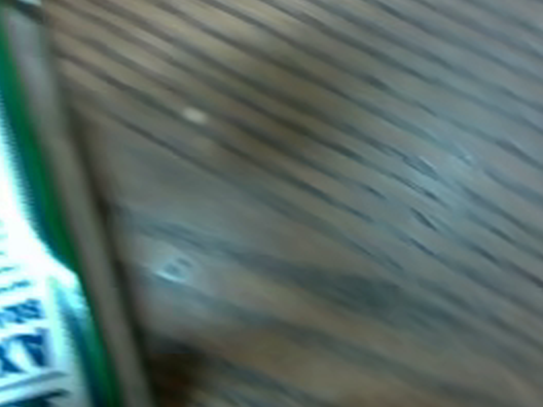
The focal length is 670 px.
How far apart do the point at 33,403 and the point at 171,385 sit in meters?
0.03

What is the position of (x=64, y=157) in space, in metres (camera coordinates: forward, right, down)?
(0.120, -0.038, -0.009)

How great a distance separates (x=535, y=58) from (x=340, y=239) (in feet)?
0.15

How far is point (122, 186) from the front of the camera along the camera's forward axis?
12.9 centimetres

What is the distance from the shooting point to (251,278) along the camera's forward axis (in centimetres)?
12.9

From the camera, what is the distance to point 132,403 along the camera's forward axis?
112 mm

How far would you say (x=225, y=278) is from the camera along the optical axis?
0.423 feet

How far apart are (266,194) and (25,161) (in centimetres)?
4.6

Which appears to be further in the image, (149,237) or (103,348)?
(149,237)

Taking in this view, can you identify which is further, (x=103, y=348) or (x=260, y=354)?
(x=260, y=354)

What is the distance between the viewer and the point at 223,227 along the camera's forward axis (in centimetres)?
12.9

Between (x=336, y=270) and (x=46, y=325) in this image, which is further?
(x=336, y=270)

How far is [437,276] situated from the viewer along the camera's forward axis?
128 mm

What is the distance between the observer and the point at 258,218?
129mm

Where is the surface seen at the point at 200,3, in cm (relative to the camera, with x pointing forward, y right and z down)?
(12.9, -1.4, -3.8)

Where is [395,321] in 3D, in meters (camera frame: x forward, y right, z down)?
(0.128, 0.023, 0.022)

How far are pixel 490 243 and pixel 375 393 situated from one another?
35mm

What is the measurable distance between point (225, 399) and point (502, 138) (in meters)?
0.07

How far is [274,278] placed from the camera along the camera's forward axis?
12.9 centimetres

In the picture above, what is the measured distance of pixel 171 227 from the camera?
5.08 inches
